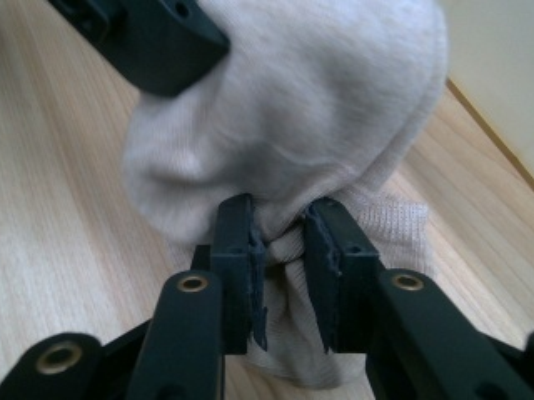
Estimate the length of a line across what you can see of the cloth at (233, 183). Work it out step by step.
Physical span ≈ 6.4 cm
Edge pixels: (124, 176), (381, 194)
Span in the image = √((381 - 124)² + (194 - 176)²) = 258 px
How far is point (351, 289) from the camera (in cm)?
6.8
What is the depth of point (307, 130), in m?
0.07
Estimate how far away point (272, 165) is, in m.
0.08
